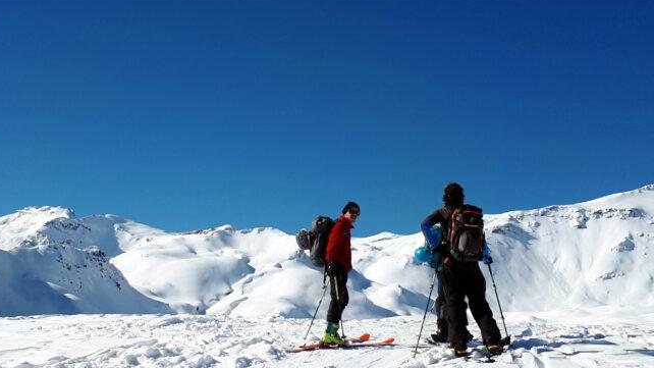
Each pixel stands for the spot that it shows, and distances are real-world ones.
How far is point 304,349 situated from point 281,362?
1.01 metres

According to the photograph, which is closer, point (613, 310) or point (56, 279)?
point (613, 310)

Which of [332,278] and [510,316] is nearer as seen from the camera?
[332,278]

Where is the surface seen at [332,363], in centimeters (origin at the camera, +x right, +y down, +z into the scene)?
(6, 229, 806)

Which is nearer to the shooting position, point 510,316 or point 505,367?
point 505,367

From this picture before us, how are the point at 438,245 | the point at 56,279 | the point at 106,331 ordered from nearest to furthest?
the point at 438,245 < the point at 106,331 < the point at 56,279

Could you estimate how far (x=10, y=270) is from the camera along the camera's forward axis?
69314 millimetres

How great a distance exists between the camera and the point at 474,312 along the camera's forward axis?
332 inches

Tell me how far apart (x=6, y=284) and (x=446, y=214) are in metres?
68.1

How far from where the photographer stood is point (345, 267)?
10.4m

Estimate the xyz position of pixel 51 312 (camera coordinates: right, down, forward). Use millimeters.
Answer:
(-29824, 13932, 65496)

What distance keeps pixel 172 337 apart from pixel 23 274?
226ft

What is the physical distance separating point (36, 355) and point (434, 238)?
5760mm

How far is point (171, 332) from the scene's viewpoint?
10970 mm

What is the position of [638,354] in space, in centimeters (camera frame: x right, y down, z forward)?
(394, 216, 832)

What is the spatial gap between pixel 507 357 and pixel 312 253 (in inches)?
139

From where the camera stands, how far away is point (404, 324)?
14.5 metres

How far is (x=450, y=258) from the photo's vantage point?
28.5 ft

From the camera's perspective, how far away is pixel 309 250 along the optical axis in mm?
10781

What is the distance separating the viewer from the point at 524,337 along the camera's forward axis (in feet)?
33.9

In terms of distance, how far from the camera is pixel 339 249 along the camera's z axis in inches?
399

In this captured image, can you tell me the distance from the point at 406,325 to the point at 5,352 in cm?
849

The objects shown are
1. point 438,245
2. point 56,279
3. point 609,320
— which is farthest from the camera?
point 56,279
